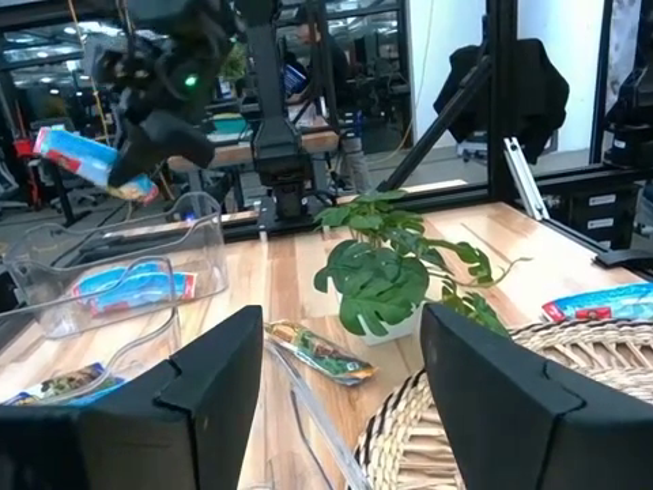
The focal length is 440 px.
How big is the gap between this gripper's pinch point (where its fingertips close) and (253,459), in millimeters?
246

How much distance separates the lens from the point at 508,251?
598 millimetres

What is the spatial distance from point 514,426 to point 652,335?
38.0cm

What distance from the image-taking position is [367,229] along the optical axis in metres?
0.39

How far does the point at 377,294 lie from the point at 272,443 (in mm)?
138

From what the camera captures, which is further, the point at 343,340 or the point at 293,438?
the point at 343,340

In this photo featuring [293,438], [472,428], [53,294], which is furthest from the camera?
[53,294]

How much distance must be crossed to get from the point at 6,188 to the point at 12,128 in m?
0.58

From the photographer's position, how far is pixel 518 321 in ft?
1.43

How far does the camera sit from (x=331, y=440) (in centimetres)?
31.4

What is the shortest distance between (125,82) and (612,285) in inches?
21.19

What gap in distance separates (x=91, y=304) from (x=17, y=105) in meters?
4.24

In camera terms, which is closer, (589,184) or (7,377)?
(7,377)

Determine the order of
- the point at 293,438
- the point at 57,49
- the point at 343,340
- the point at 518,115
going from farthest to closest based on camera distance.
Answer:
the point at 57,49 → the point at 518,115 → the point at 343,340 → the point at 293,438

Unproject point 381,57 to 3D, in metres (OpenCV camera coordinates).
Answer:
(0.437, -1.500, 3.558)

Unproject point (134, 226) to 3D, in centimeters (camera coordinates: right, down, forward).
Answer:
(-38.7, -3.7, 86.5)

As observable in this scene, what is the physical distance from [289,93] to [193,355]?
776 millimetres

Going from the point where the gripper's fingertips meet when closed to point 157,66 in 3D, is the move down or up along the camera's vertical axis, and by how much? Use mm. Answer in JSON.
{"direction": "up", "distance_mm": 187}

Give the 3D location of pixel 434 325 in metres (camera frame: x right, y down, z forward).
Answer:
(0.023, 0.018, 0.097)

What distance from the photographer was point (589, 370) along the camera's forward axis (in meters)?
0.34

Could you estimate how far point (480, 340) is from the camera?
84mm

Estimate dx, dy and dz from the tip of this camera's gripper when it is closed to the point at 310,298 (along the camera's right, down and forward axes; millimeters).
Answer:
(-24, 45, 424)

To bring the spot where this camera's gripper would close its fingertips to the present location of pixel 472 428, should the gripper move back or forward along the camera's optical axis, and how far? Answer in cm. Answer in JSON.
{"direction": "back", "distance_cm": 2.9}

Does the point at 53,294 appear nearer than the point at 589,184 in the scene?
Yes

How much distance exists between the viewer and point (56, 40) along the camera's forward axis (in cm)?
359.8

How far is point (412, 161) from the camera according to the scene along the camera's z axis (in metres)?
0.78

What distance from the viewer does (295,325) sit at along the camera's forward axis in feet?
1.49
